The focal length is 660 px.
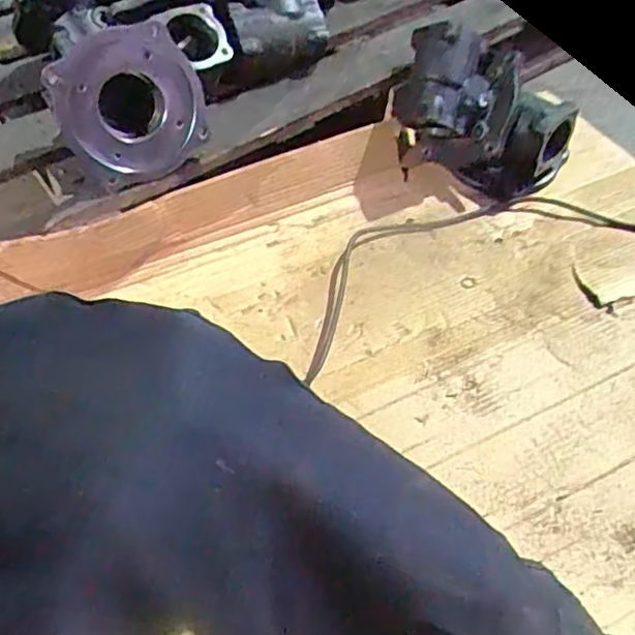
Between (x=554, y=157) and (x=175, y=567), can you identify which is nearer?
(x=175, y=567)

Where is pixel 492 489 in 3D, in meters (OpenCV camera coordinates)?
(0.163, 0.160, 0.614)

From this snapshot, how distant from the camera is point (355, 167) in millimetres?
849

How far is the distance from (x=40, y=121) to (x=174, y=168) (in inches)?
7.86

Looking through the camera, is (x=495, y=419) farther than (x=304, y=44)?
No

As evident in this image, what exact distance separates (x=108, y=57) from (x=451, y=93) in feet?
1.282

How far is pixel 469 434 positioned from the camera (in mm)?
648

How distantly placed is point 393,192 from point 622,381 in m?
0.369

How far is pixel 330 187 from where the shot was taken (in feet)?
2.793

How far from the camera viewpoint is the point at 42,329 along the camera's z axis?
24.3 cm

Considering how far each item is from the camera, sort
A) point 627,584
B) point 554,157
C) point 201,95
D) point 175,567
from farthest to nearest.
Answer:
point 554,157, point 201,95, point 627,584, point 175,567

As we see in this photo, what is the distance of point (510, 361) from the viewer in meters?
0.686

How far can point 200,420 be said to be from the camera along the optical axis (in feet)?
0.735

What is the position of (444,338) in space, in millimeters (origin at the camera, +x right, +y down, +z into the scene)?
(138, 23, 720)

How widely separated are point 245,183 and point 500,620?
0.601 meters

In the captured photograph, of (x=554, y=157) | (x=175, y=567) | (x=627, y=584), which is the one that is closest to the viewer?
(x=175, y=567)

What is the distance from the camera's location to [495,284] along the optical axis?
0.755 m

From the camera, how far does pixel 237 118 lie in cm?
78.6

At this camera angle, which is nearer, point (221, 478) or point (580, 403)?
point (221, 478)

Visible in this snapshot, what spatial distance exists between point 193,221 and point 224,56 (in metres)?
0.192

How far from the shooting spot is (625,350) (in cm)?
67.5

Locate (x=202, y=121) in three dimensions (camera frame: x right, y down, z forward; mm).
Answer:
(-130, -221, 743)

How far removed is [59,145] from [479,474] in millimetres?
608
